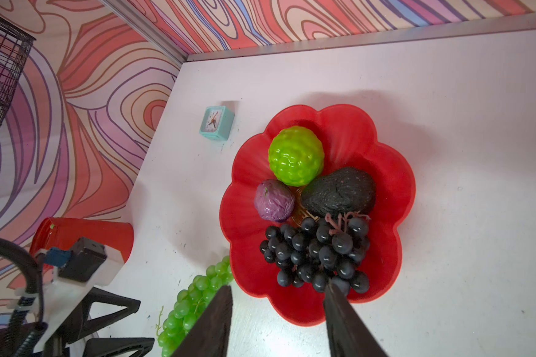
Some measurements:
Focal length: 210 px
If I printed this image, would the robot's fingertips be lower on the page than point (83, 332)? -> No.
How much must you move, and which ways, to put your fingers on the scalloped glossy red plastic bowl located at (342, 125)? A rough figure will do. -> 78 mm to the right, 24 mm up and 212 mm forward.
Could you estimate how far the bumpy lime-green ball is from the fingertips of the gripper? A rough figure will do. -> 187 mm.
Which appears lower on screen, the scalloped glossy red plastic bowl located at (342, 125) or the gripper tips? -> The gripper tips.
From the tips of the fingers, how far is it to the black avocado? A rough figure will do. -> 159 mm.
